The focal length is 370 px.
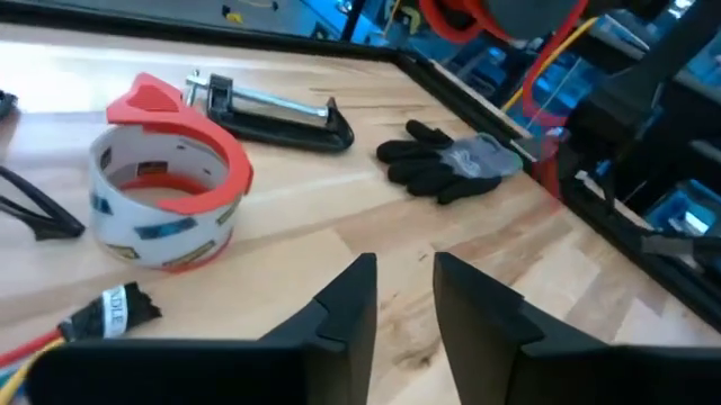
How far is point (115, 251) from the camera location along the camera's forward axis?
0.214 meters

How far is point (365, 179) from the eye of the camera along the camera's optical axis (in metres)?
0.380

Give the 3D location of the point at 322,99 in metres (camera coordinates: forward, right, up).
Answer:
(0.473, -0.053, 0.138)

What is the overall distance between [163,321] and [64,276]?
58 millimetres

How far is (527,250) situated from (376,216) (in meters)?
0.187

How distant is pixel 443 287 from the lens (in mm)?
91

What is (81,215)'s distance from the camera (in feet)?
0.744

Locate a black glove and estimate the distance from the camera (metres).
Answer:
(445,168), 0.426 metres

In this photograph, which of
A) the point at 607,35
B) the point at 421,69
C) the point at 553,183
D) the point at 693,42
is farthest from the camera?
the point at 607,35

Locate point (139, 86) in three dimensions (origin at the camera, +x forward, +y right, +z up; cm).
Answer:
(24.7, -15.3, 8.2)

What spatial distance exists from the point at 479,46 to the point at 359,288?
9.959 ft

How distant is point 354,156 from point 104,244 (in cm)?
24.8

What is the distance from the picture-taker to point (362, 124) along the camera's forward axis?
0.465m

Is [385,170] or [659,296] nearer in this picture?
[385,170]

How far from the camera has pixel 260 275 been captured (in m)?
0.249

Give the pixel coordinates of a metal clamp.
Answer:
(272, 108)

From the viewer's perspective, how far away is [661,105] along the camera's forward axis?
0.738m

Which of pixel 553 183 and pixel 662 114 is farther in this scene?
pixel 662 114

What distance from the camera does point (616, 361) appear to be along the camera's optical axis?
0.036 meters
